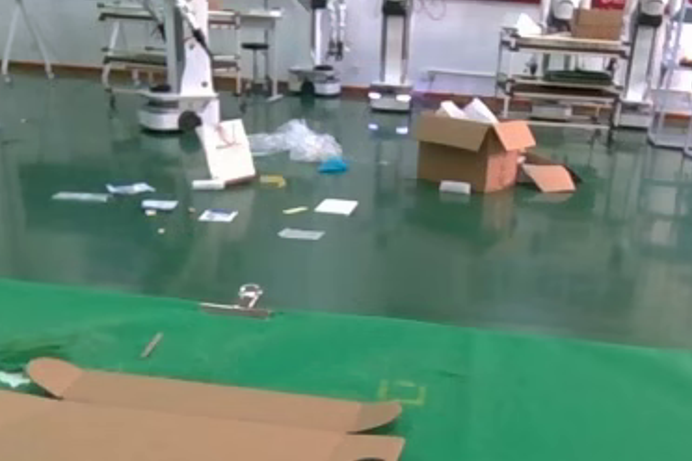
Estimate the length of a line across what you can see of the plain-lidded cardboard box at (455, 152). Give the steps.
True size ≈ 53.0 cm
Opposite edges: (419, 150), (517, 158)
Apparent size = sqrt((517 - 419)^2 + (158 - 150)^2) = 98 px
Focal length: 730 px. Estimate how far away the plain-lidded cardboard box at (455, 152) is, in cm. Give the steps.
Depth = focal length * true size / apparent size = 730 * 53.0 / 98 = 394.8 cm
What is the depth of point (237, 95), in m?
5.306
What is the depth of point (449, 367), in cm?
66.8
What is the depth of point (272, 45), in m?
5.430
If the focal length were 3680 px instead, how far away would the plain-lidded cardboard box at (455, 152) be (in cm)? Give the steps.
Depth = focal length * true size / apparent size = 3680 * 53.0 / 98 = 1990.2 cm
